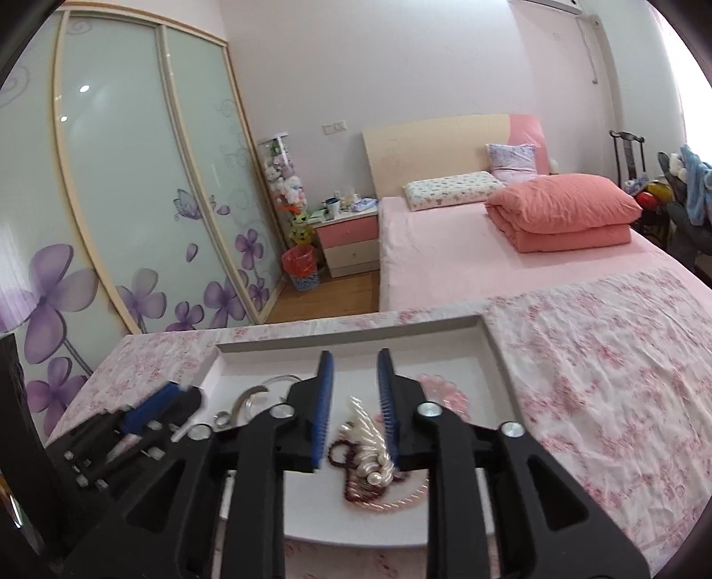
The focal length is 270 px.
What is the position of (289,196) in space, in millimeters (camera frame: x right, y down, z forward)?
(-506, -710, 1989)

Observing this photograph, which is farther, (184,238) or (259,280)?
(259,280)

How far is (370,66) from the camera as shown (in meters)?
1.587

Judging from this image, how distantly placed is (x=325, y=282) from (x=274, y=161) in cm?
102.5

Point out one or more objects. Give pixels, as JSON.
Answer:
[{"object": "pink twisted cord", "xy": [392, 503]}, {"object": "pearl strands", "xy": [374, 450]}, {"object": "bangle", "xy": [249, 401]}]

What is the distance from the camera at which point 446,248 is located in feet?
3.812

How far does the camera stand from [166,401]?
14.5cm

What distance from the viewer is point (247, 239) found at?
1812 mm

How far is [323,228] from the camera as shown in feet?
6.389

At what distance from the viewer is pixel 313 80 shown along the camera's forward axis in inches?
65.89

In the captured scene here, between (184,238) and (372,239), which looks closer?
(184,238)

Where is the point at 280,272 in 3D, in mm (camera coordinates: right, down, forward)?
(-631, -137, 2234)

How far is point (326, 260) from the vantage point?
2.199 meters

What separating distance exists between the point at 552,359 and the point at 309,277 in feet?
6.287

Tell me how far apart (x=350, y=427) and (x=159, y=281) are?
1.213 m

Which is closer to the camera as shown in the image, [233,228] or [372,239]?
[233,228]

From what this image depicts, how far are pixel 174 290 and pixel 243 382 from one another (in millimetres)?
1105

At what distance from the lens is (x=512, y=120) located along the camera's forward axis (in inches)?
63.41
